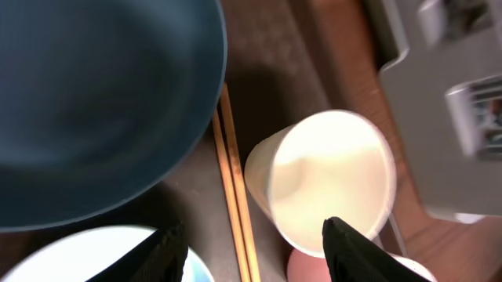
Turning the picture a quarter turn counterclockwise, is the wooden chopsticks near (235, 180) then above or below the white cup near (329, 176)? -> below
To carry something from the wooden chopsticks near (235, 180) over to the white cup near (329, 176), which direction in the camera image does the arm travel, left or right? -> right
